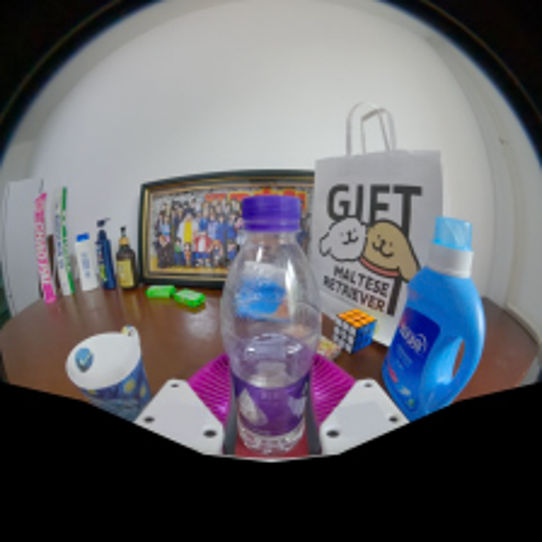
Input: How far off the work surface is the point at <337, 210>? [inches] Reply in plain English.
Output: Measured up from the work surface, the point at <337, 210> is at 9.3 inches.
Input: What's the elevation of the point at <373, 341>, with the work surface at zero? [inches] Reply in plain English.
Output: The point at <373, 341> is 0.0 inches above the work surface.
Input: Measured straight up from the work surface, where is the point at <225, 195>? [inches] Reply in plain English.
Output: Relative to the work surface, the height of the point at <225, 195> is 10.8 inches.
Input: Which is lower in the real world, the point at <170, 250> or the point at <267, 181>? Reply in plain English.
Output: Of the point at <170, 250> and the point at <267, 181>, the point at <170, 250> is lower.
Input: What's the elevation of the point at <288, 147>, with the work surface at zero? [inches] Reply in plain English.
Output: Measured up from the work surface, the point at <288, 147> is at 17.0 inches.
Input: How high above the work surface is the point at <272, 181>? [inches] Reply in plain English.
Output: Measured up from the work surface, the point at <272, 181> is at 12.5 inches.
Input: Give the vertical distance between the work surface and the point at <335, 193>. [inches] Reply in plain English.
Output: The point at <335, 193> is 10.7 inches above the work surface.
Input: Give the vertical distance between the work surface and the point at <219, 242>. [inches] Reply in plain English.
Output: Relative to the work surface, the height of the point at <219, 242> is 5.4 inches.
